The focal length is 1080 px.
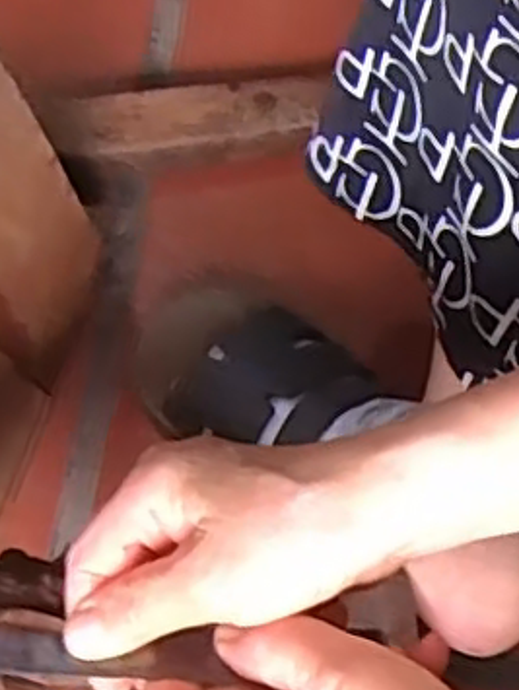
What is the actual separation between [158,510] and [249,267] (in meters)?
0.29

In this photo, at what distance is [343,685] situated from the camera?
0.30 m

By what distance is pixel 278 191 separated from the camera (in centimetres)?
62.3

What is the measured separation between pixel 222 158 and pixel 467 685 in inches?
12.39

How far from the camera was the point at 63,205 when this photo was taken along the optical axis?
559 millimetres

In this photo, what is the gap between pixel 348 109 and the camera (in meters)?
0.47

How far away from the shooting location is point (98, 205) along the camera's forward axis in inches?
25.33

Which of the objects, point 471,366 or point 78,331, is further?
point 78,331

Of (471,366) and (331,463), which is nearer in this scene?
(331,463)

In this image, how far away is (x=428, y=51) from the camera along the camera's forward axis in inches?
16.33

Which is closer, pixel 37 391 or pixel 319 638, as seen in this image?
pixel 319 638

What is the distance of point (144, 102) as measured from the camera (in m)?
0.63

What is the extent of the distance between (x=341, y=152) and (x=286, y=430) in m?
0.14

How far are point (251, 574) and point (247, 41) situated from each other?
45.1cm

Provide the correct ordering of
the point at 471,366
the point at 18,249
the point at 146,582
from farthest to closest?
1. the point at 18,249
2. the point at 471,366
3. the point at 146,582

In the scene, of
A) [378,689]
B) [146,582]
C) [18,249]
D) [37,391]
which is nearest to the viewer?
[378,689]

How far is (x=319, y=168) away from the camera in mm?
492

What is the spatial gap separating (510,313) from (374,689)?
6.67 inches

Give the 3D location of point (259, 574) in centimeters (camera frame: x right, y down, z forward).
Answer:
(0.0, 6.7, 32.2)

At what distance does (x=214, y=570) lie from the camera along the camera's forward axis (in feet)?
1.05

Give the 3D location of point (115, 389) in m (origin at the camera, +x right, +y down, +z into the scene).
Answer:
(-0.079, 0.024, 0.601)

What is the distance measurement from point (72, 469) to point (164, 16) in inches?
11.67

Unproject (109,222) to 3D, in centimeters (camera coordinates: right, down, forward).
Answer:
(-8.8, -7.3, 64.2)
